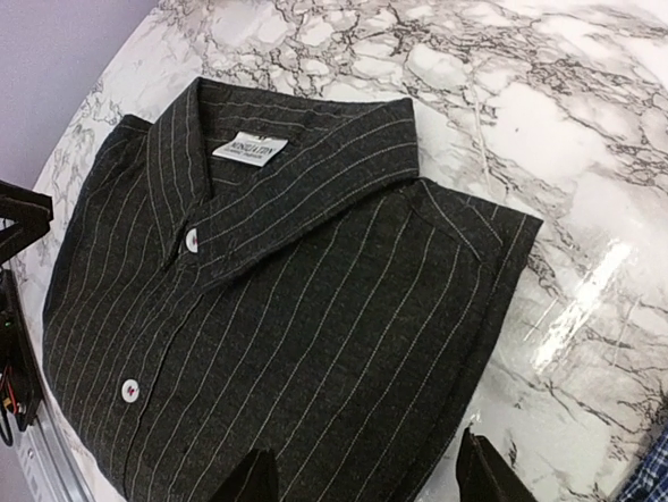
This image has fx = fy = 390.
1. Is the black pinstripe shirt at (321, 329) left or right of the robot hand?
left
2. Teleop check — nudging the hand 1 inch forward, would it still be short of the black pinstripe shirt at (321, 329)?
Yes
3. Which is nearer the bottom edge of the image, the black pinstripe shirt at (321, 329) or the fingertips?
The fingertips
